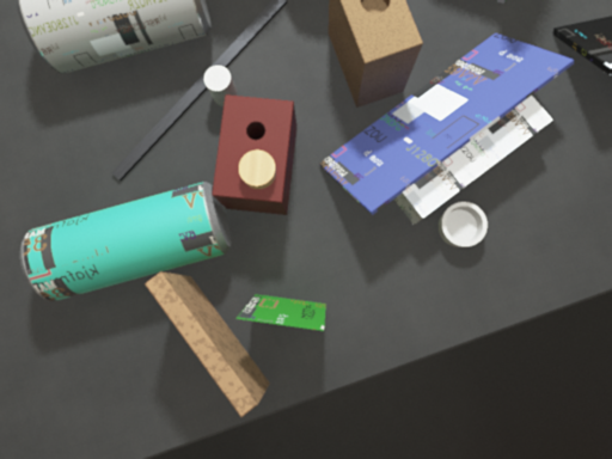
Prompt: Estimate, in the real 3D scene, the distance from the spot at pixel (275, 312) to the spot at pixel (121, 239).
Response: 11.2 cm.

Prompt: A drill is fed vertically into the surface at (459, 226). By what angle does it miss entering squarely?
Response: 0 degrees.

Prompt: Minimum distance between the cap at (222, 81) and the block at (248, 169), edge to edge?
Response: 1.5 cm.

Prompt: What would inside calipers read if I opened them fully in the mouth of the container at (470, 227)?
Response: 2.7 cm.

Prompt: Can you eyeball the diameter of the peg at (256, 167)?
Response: 2.3 cm.

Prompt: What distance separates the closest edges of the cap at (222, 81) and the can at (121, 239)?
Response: 6.7 cm.

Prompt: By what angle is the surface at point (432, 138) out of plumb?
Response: 50 degrees.

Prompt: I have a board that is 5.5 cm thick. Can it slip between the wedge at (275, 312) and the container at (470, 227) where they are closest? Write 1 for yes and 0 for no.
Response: 1

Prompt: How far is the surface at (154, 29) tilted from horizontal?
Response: 70 degrees.

